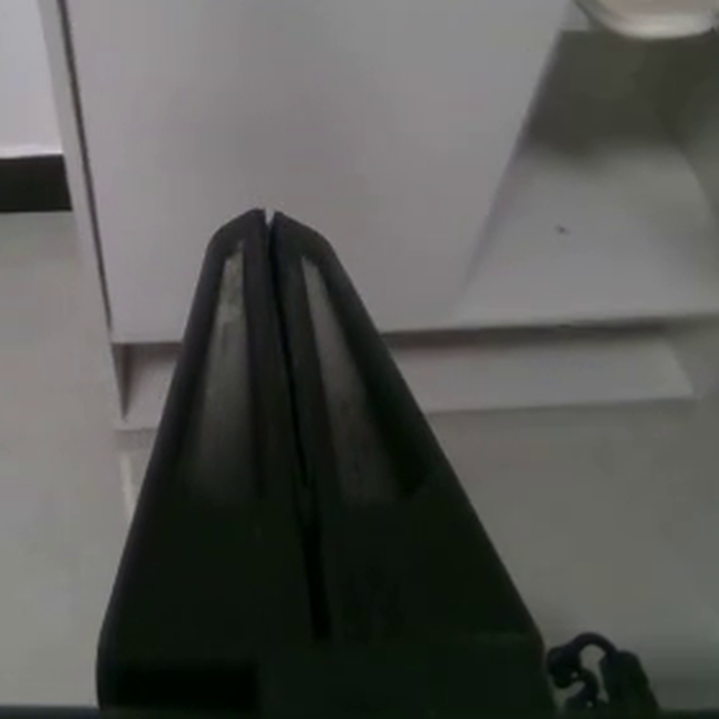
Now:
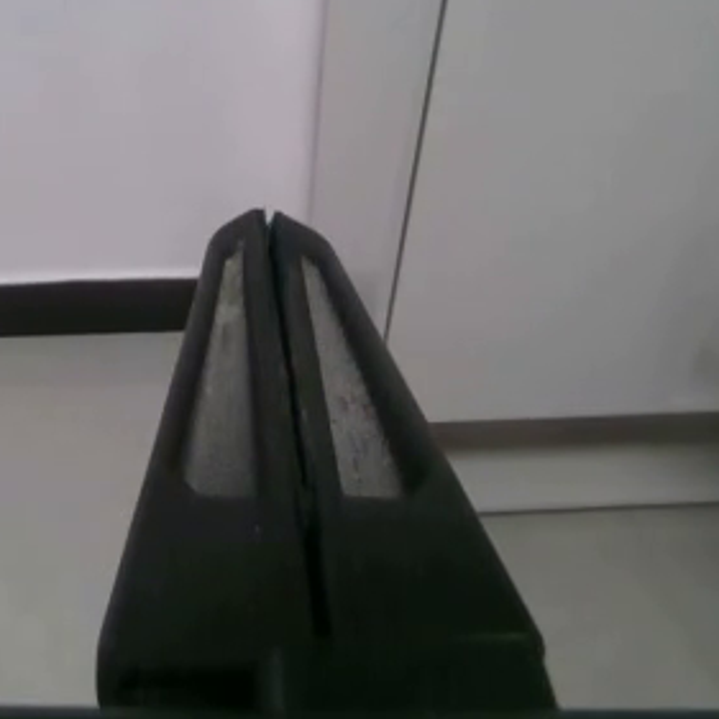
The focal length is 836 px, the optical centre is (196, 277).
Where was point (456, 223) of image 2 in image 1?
[126, 129]
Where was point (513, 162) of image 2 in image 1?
[175, 57]
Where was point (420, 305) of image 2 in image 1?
[114, 219]
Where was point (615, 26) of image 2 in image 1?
out of view
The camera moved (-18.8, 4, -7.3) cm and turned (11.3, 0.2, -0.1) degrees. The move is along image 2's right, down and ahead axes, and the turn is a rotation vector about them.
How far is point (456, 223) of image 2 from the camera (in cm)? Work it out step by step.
Match in image 1: (126, 129)
Lens distortion: small
With the camera's turn undone = (126, 129) rotated by (-11.3, -0.2, 0.1) degrees = (124, 295)
Disparity in x = 124 - 456 = -332 px
Pixels from centre = 124 - 196 = -72 px
Depth = (focal length · move right - pixels from centre · move ahead) / disparity = (836 · (-18.8) - (-72) · (-7.3)) / (-332) = (-15716.8 - 525.6) / (-332) = -16242.4 / (-332) = 48.9 cm
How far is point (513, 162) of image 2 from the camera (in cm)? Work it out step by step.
Match in image 1: (175, 57)
Lens distortion: small
With the camera's turn undone = (175, 57) rotated by (-11.3, -0.2, 0.1) degrees = (173, 227)
Disparity in x = 173 - 513 = -340 px
Pixels from centre = 173 - 196 = -23 px
Depth = (focal length · move right - pixels from centre · move ahead) / disparity = (836 · (-18.8) - (-23) · (-7.3)) / (-340) = (-15716.8 - 167.9) / (-340) = -15884.7 / (-340) = 46.7 cm
